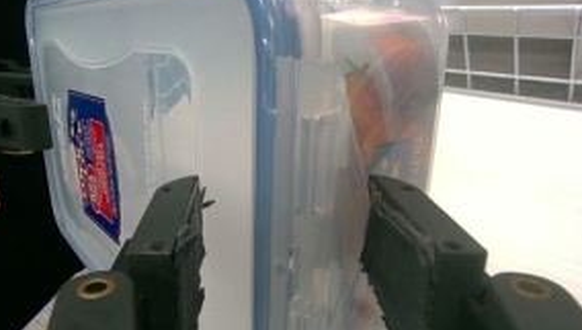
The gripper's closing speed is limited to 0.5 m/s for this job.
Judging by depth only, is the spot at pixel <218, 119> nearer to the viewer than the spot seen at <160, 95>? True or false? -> true
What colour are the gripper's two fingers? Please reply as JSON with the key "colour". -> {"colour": "black"}
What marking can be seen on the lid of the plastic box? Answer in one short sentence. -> The lid has a blue and red label with pale lettering on it.
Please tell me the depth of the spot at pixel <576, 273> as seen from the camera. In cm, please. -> ~37.8cm
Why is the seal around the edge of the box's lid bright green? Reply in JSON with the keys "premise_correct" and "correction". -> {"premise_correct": false, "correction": "The seal around the lid's edge is blue, not bright green."}
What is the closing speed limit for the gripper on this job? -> 0.5 m/s
